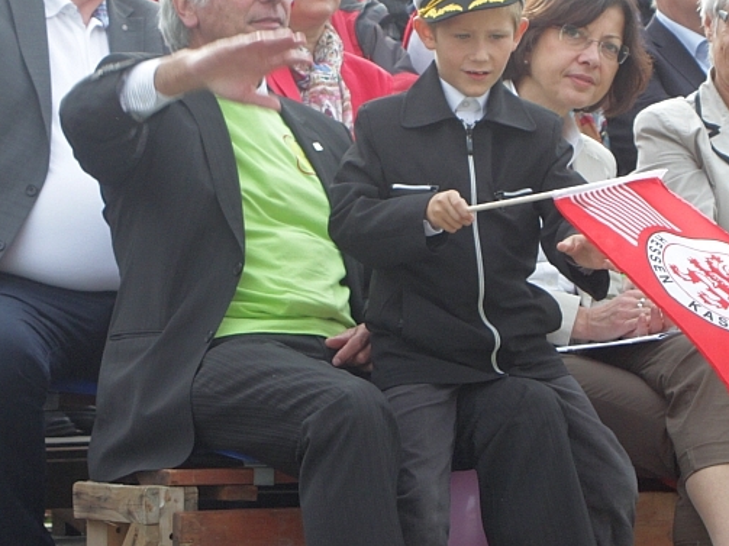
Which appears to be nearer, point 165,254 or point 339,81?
point 165,254

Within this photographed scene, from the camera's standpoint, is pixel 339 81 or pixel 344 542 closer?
pixel 344 542

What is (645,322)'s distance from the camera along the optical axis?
31.6ft

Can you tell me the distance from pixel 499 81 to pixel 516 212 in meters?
0.37

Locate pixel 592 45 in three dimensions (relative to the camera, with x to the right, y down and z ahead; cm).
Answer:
(60, -60, 1022)

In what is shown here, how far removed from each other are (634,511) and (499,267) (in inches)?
24.7

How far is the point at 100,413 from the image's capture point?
8.85 m

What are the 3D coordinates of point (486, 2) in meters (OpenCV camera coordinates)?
(0.27, -0.61, 8.72)

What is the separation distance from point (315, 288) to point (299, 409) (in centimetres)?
88

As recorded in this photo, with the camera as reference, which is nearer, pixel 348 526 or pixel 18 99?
pixel 348 526

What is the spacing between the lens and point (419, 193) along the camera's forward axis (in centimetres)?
852

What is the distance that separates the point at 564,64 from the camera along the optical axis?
10176 mm

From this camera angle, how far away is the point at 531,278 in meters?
9.81

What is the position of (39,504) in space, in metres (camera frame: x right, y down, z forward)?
(-0.75, 0.54, 9.00)

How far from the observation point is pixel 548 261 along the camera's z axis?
388 inches

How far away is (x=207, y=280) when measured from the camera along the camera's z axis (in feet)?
28.3

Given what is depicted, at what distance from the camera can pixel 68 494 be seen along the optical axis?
10.7m

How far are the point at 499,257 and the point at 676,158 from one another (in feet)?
4.76

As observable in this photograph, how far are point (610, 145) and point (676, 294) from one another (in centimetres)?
338

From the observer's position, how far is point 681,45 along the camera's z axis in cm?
1221

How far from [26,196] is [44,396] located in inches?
23.8
